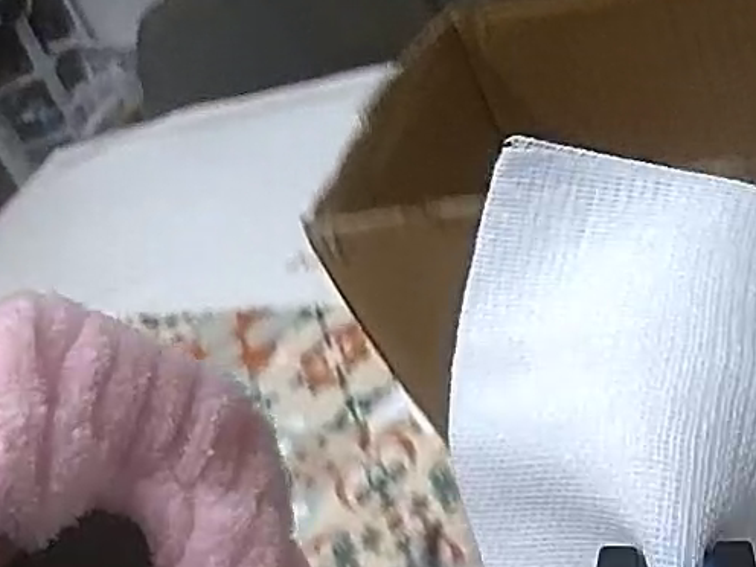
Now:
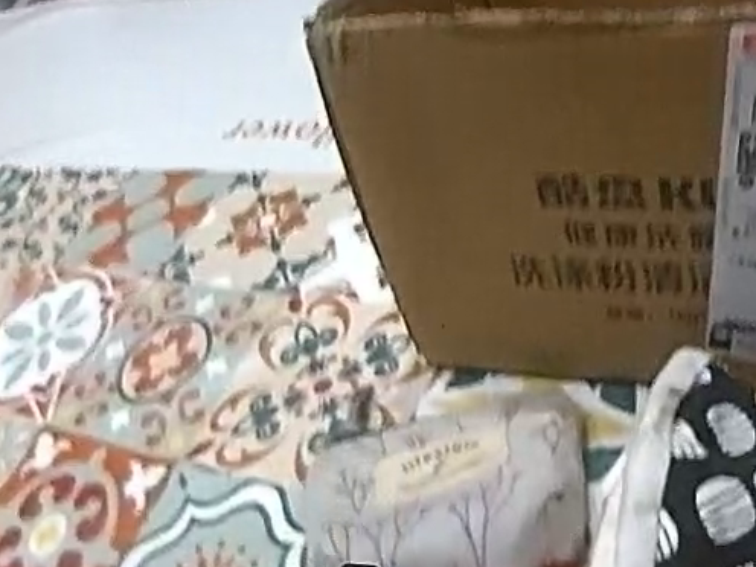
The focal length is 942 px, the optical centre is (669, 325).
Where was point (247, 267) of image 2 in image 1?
[318, 407]
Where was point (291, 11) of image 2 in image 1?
[327, 136]
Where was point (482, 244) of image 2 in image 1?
hidden
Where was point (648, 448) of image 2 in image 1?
out of view
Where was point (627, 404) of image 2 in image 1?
hidden
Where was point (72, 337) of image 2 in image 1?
hidden
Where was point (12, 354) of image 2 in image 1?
hidden
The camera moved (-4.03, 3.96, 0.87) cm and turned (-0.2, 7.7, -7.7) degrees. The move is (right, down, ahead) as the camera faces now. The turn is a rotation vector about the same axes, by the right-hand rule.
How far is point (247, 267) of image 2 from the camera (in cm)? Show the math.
In image 1: (318, 407)
Lens distortion: too large to triangulate
Depth by eye ≈ 42.3 cm
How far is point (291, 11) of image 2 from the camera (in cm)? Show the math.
In image 1: (327, 136)
Lens distortion: too large to triangulate
Depth by eye ≈ 65.2 cm
